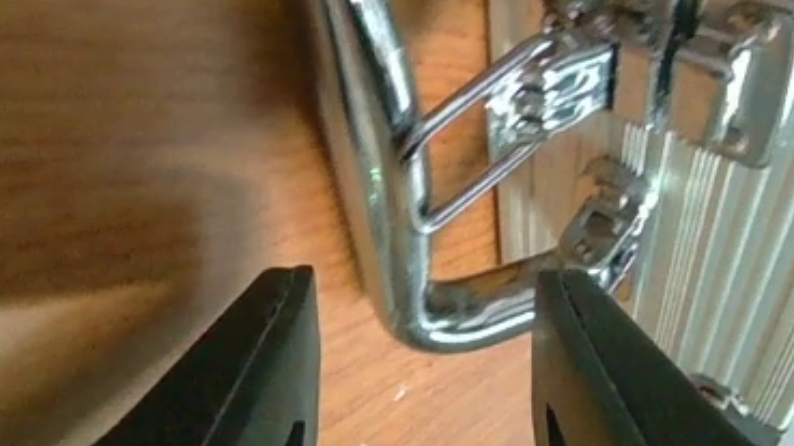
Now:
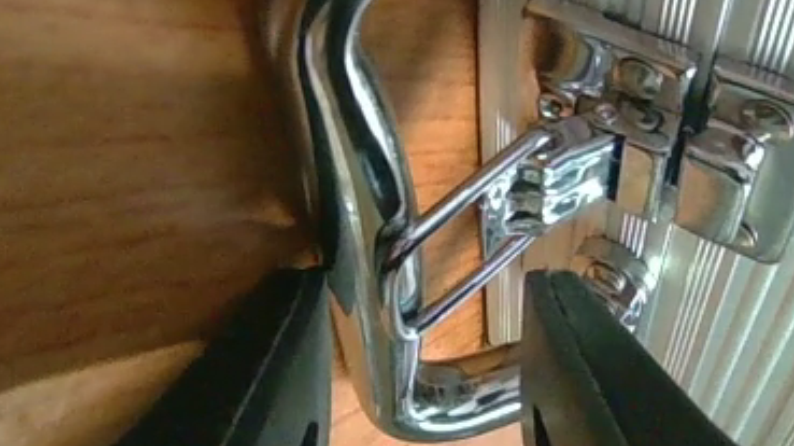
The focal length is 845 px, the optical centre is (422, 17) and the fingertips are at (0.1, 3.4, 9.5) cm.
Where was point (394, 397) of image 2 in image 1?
[408, 299]
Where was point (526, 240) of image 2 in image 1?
[532, 146]
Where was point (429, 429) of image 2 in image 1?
[442, 340]
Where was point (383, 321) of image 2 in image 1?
[397, 217]
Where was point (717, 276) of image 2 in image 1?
[713, 187]
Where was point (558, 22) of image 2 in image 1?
out of view
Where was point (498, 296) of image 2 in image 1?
[508, 203]
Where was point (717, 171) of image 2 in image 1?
[706, 72]
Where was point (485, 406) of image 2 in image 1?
[497, 317]
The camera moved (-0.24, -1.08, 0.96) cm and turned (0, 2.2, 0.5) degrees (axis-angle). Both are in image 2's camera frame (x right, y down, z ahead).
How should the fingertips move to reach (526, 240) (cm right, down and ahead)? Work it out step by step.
Match in image 1: (532, 146)
Lens distortion: small
Corrected for the turn = (532, 146) rotated by (0, -2.2, -0.5) degrees = (500, 145)
Shift in y = 145 − 240 = -95 px
Pixels from centre = 145 − 17 = 128 px
Depth = (focal length × move down − pixels from centre × move ahead) / shift = (845 × (-1.08) − 128 × 0.96) / (-95) = (-912.6 − 122.88) / (-95) = -1035.48 / (-95) = 10.9 cm
Right of the camera = (x − centre x) × depth / focal length = (526 − 422) × 10.9 / 845 = 1.3 cm
Down from the camera = (y − centre y) × depth / focal length = (240 − 17) × 10.9 / 845 = 2.9 cm
From the fingertips = (right, down, depth) − fingertips = (1.3, 2.9, 10.9) − (0.1, 3.4, 9.5) = (1.2, -0.5, 1.4) cm
Between the fingers? maybe
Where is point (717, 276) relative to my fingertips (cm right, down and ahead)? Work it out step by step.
Match in image 1: (713, 187)
Lens distortion: small
Corrected for the turn = (713, 187) rotated by (0, -2.2, -0.5) degrees = (679, 183)
Shift in y = 183 − 276 = -93 px
Pixels from centre = 183 − 17 = 166 px
Depth = (focal length × move down − pixels from centre × move ahead) / shift = (845 × (-1.08) − 166 × 0.96) / (-93) = (-912.6 − 159.36) / (-93) = -1071.96 / (-93) = 11.5 cm
Right of the camera = (x − centre x) × depth / focal length = (717 − 422) × 11.5 / 845 = 4.0 cm
Down from the camera = (y − centre y) × depth / focal length = (276 − 17) × 11.5 / 845 = 3.5 cm
From the fingertips = (right, down, depth) − fingertips = (4.0, 3.5, 11.5) − (0.1, 3.4, 9.5) = (3.9, 0.1, 2.0) cm
Between the fingers? no
